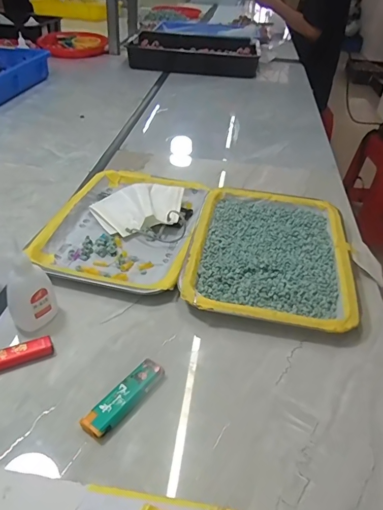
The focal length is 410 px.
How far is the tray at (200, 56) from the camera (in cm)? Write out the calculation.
Edge pixels: (126, 48), (259, 59)
Actual span ≈ 41.7 cm
Span in the image = sqrt((259 - 126)^2 + (59 - 48)^2) = 133 px
Distance from the camera = focal length * actual span / span in the image = 410 * 41.7 / 133 = 128.5 cm
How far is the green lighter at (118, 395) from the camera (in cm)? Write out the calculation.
Edge pixels: (88, 433), (158, 365)
Actual span ≈ 8.2 cm
Span in the image = sqrt((158 - 88)^2 + (433 - 365)^2) = 98 px
Distance from the camera = focal length * actual span / span in the image = 410 * 8.2 / 98 = 34.3 cm
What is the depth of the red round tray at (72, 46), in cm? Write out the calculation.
Edge pixels: (36, 45), (108, 45)
Actual span ≈ 23.6 cm
Span in the image = 108 - 36 = 72 px
Distance from the camera = focal length * actual span / span in the image = 410 * 23.6 / 72 = 134.4 cm
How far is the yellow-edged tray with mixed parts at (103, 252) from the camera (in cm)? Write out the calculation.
Edge pixels: (27, 246), (179, 277)
Actual span ≈ 20.4 cm
Span in the image = sqrt((179 - 27)^2 + (277 - 246)^2) = 155 px
Distance from the camera = focal length * actual span / span in the image = 410 * 20.4 / 155 = 54.0 cm
